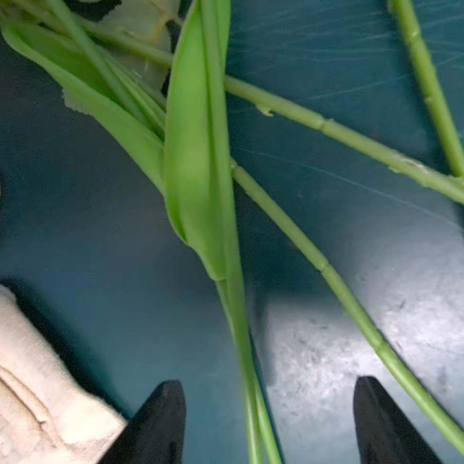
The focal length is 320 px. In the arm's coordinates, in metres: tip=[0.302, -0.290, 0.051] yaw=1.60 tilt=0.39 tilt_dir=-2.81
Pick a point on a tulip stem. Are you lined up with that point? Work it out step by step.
Tulip stem: at (239, 338)
Going straight down, the gripper lands at: (282, 317)
Gap right in the image ≈ -0.017 m
Gap up in the image ≈ -0.007 m
Image right, in the arm's axes = (cos(yaw), sin(yaw)) = (cos(1.60), sin(1.60)) = (-0.029, 1.000)
Image up, in the arm's axes = (-sin(yaw), cos(yaw)) = (-1.000, -0.029)
Move = gap right × image right + gap up × image up = -0.017 × (-0.029, 1.000) + (-0.007) × (-1.000, -0.029) = (0.007, -0.017) m
Goal = tip + move = (0.302, -0.290) + (0.007, -0.017) = (0.309, -0.307) m
Distance to move = √(0.007² + (-0.017)²) = 0.018 m
Lined up (within 0.02 m)? 0.018 < 0.02, so yes
